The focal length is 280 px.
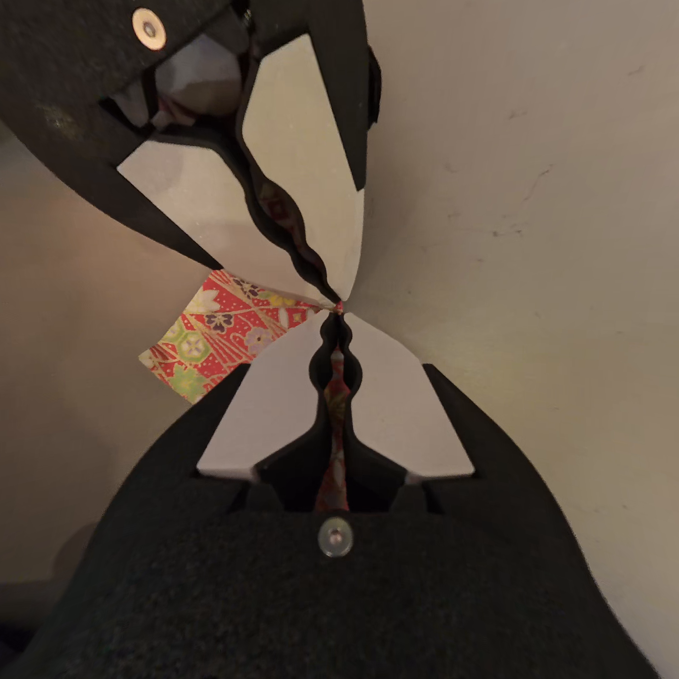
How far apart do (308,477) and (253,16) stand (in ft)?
0.36

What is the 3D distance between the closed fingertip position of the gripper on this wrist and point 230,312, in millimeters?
59

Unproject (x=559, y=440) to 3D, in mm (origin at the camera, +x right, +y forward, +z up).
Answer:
(109, 140, -50)

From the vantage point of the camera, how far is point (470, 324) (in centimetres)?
14.3

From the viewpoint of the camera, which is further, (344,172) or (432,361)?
(432,361)

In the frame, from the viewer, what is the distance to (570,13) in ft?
0.44

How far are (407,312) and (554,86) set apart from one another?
12.7 centimetres

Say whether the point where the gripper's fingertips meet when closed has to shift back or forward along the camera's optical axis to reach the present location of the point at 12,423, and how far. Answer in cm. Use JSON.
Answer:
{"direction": "forward", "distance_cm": 2.2}

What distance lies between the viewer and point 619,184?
0.14 metres

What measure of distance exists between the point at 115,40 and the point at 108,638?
0.11 m

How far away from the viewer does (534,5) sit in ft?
0.44

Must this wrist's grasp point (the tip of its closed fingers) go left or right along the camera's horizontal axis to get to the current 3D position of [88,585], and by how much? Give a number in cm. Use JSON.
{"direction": "left", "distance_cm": 4.0}

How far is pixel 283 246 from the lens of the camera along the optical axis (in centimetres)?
10.6

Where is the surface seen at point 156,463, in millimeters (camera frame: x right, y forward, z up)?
(-41, 64, -28)

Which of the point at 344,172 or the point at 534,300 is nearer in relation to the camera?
the point at 344,172

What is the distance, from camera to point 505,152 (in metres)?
0.14

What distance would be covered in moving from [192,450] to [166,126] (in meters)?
0.09

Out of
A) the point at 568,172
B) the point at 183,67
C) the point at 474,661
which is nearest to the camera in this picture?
the point at 474,661

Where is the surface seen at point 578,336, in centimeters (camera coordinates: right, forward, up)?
(11.6, 13.8, 0.1)

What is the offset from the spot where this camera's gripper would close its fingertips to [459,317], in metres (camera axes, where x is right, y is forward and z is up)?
(0.061, 0.000, 0.001)

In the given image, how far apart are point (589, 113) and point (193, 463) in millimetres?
214

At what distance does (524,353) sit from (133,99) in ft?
0.56

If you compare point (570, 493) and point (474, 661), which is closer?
point (474, 661)

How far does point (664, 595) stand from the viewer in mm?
138

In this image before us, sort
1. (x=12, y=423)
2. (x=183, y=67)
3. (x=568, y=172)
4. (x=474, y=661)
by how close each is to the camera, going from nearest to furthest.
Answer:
(x=474, y=661) < (x=183, y=67) < (x=568, y=172) < (x=12, y=423)

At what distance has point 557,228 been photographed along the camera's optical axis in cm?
13.8

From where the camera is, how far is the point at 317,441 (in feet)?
0.23
